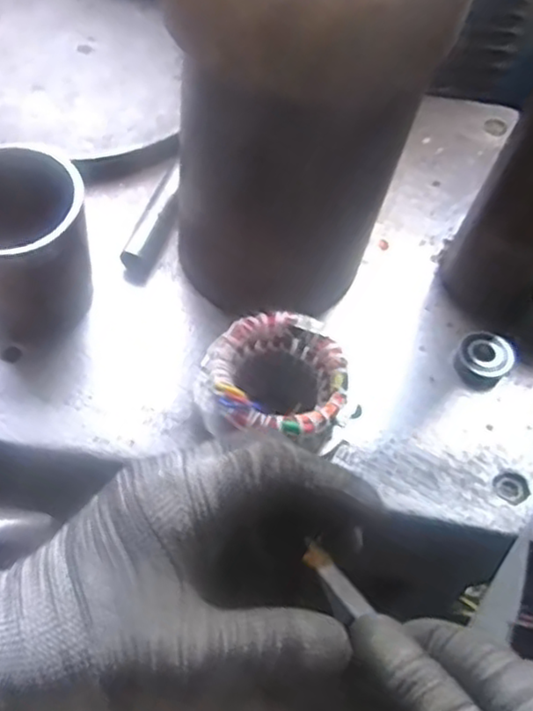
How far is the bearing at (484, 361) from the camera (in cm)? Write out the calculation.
Edges: (454, 361), (515, 361)
Actual size ≈ 4.1 cm
Size in the image = 515 - 454 = 61 px
Focal length ≈ 690 px
Distance = focal length * actual size / size in the image = 690 * 4.1 / 61 = 46.4 cm
